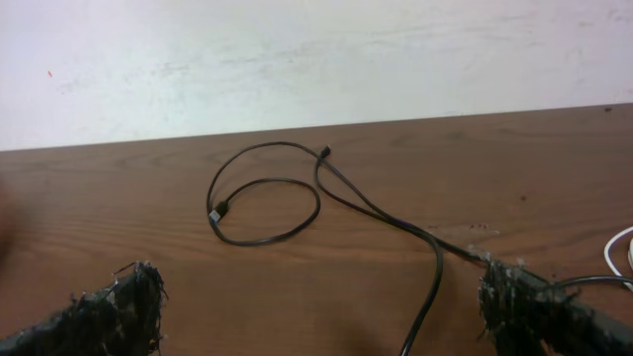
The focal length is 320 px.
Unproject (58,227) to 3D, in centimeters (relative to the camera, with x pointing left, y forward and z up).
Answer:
(37.0, 45.5, -7.1)

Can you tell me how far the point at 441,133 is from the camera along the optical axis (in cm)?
52.5

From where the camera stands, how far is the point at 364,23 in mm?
503

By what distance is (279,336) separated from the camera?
0.866 ft

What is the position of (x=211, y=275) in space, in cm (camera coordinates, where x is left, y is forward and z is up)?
(10.9, 33.2, -10.1)

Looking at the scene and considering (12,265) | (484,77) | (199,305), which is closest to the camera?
(199,305)

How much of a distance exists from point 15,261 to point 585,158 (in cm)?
73.5

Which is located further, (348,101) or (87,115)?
(87,115)

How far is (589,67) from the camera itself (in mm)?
497

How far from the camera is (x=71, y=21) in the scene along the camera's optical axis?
1.893ft

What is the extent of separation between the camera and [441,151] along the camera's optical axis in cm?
47.6

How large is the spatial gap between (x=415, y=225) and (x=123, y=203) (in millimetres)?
422

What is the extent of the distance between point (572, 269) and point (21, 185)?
846 millimetres

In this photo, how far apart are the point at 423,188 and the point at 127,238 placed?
15.00 inches

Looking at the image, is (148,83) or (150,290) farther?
(148,83)

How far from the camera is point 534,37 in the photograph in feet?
1.585

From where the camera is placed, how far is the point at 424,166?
1.471 ft

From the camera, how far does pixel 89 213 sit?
47.5cm

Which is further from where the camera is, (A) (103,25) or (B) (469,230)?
(A) (103,25)

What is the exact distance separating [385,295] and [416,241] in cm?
7.6

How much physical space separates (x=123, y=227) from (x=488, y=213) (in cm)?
45.4

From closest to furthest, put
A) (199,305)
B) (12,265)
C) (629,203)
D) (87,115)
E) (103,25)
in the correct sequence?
(199,305)
(629,203)
(12,265)
(103,25)
(87,115)

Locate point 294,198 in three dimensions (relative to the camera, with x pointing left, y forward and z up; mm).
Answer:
(30, 431, -27)
